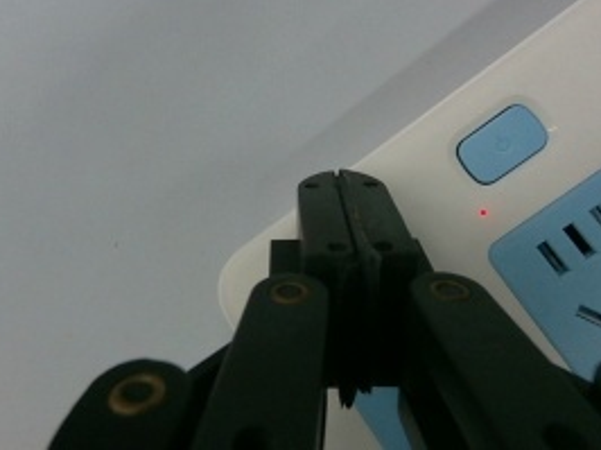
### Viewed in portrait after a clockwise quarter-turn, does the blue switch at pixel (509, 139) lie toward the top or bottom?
Bottom.

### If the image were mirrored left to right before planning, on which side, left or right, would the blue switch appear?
Left.

